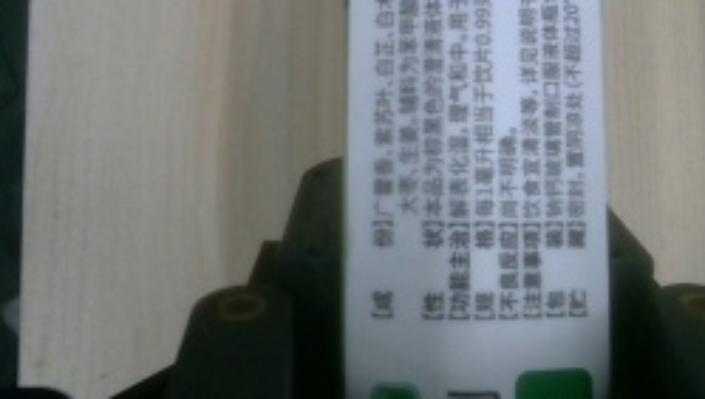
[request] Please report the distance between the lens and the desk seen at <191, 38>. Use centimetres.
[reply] 15.8 centimeters.
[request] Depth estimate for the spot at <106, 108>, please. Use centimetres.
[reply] 15.8 centimeters.
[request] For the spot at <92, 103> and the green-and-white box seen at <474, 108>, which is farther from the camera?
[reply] The spot at <92, 103>.
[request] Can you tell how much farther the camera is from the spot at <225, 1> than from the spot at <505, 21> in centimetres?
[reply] 9.1 centimeters.
